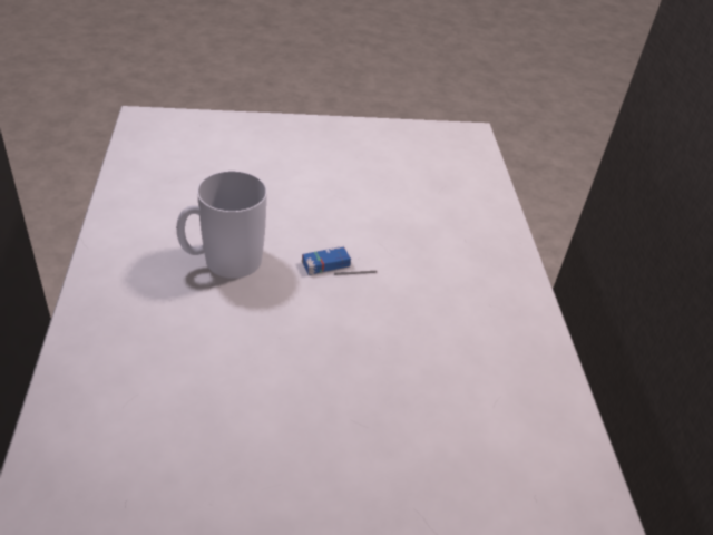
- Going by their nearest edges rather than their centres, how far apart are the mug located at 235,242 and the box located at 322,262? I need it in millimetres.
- approx. 48 mm
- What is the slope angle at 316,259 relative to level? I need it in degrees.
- approx. 2°
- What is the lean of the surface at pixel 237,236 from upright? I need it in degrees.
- approx. 2°
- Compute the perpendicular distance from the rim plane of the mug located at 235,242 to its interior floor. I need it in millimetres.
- approx. 102 mm
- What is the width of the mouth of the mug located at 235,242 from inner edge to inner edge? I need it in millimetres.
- approx. 77 mm
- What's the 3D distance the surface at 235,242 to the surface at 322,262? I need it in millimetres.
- approx. 116 mm
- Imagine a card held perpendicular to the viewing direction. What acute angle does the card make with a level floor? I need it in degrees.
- approx. 48°
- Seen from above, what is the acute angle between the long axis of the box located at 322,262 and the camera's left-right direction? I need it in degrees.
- approx. 22°
